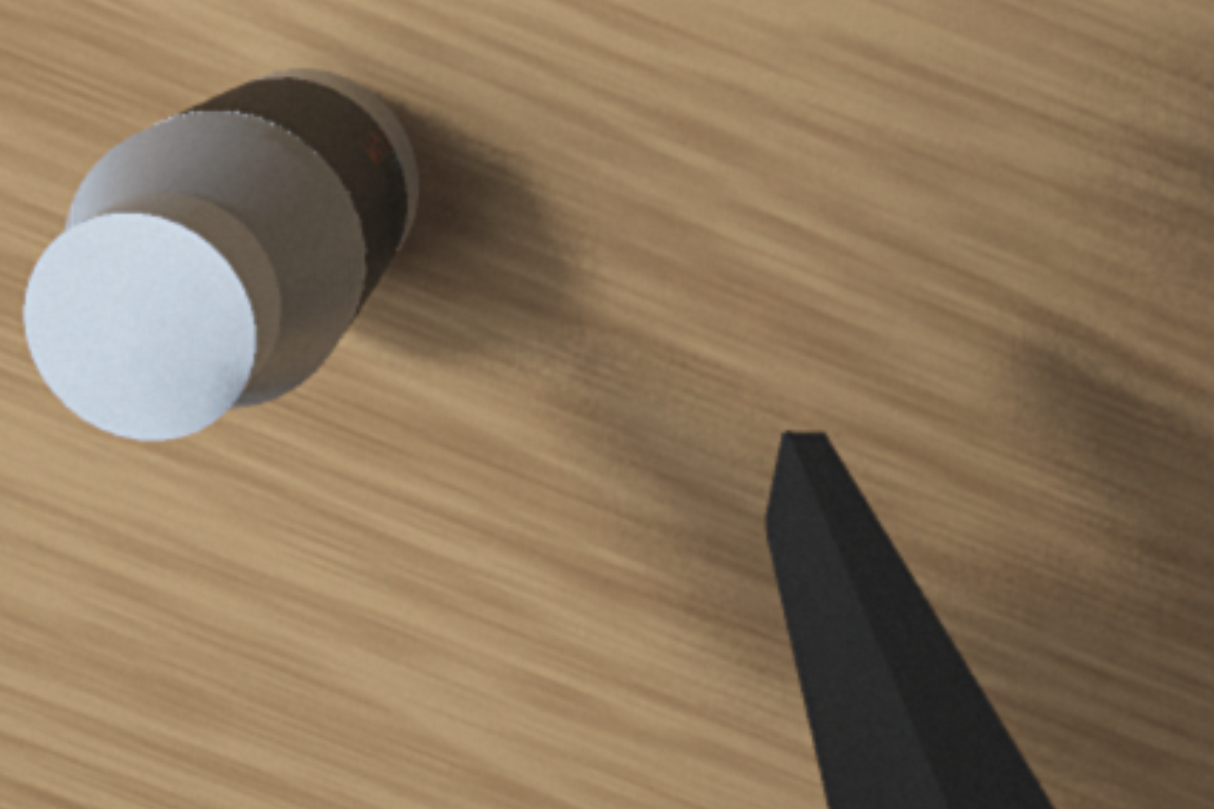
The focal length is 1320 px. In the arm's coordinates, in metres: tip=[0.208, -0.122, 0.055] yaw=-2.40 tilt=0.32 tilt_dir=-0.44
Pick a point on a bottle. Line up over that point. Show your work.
Bottle: pixel (220, 254)
Going straight down, the gripper lands at: (493, 203)
Gap right in the image ≈ -0.025 m
Gap up in the image ≈ 0.013 m (measured parallel to the ground, though from here the point appears below the landing spot)
Image right, in the arm's axes = (cos(yaw), sin(yaw)) = (cos(-2.40), sin(-2.40)) = (-0.737, -0.675)
Image up, in the arm's axes = (-sin(yaw), cos(yaw)) = (0.675, -0.737)
Move = gap right × image right + gap up × image up = -0.025 × (-0.737, -0.675) + 0.013 × (0.675, -0.737) = (0.027, 0.007) m
Target = tip + move = (0.208, -0.122) + (0.027, 0.007) = (0.235, -0.115) m
Distance to move = √(0.027² + 0.007²) = 0.028 m
Lined up before moving (within 0.02 m)? 0.028 ≥ 0.02, so no
